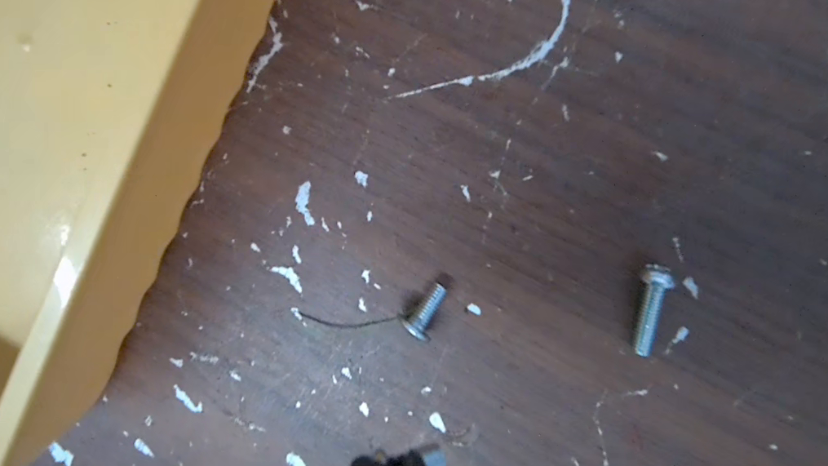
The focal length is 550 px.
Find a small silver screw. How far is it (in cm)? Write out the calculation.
Location: (660, 281)
Endpoints: (634, 347), (662, 267)
Size in the image = sqrt((662 - 634)^2 + (347 - 267)^2) = 85 px
Actual size ≈ 2.3 cm
Distance from the camera = focal length * actual size / size in the image = 550 * 2.3 / 85 = 14.9 cm
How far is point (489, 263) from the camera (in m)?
0.162
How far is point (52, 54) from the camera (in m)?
0.174
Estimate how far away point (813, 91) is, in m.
0.146
